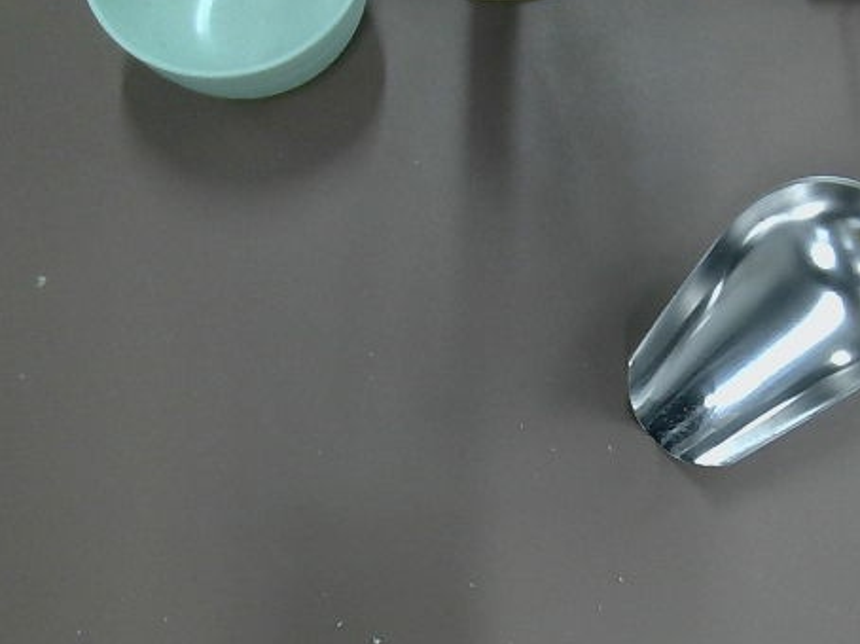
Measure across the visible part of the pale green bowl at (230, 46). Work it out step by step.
Real size ≈ 9.9 cm
Edges: (122, 46), (345, 46)
Size in the image = 345 − 122 = 223 px
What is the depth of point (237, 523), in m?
0.420
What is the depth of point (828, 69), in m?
0.448
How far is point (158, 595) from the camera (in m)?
0.415
